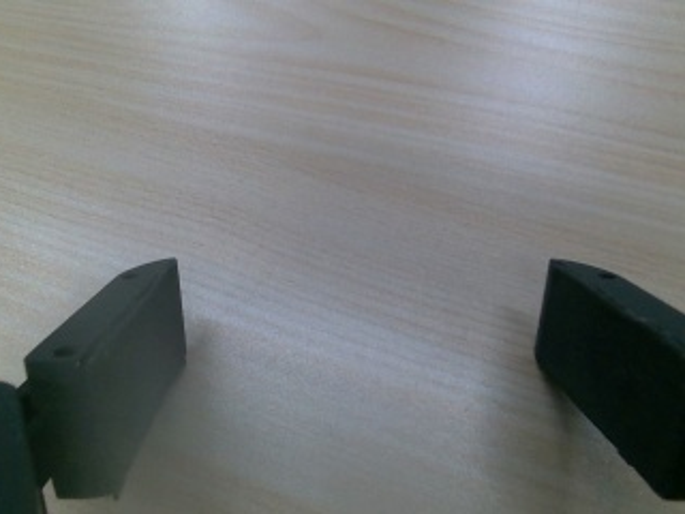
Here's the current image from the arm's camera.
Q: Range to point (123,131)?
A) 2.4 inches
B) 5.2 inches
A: B
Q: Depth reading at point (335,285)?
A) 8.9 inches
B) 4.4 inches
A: B
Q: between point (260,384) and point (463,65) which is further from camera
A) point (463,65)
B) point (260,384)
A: A
